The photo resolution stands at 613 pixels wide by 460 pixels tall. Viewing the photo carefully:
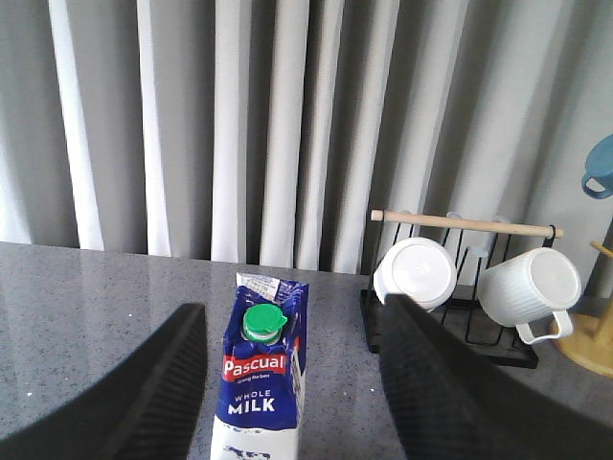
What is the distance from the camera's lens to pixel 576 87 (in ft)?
2.237

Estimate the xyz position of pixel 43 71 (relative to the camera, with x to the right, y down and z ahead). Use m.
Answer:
(-0.399, -0.208, 0.717)

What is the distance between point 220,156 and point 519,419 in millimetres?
694

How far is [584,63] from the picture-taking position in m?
0.667

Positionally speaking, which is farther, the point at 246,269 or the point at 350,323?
the point at 246,269

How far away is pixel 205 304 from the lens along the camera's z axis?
0.685 m

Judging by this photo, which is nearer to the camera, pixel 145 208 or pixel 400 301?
pixel 400 301

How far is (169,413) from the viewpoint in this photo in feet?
0.276

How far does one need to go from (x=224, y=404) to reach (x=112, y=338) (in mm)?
303

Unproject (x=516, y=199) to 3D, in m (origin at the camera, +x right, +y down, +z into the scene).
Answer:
(0.340, -0.015, 0.766)

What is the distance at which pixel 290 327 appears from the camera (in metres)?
0.367

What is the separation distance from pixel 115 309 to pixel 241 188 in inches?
10.03

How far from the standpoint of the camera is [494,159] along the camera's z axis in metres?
0.699

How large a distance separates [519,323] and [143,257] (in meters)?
0.575

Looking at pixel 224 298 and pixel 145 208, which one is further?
pixel 145 208

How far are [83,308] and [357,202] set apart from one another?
0.427m

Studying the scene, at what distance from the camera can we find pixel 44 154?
775 mm

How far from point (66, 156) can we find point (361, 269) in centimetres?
52.5

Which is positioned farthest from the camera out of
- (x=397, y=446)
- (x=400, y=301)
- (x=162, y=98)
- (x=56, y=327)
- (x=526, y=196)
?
(x=526, y=196)

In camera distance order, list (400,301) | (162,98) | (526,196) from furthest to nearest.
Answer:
1. (526,196)
2. (162,98)
3. (400,301)

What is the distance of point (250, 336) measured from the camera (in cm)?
35.9

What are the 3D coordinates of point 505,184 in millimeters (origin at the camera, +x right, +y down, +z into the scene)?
(300, -37, 716)

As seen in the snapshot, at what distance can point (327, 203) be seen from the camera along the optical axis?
2.563 ft
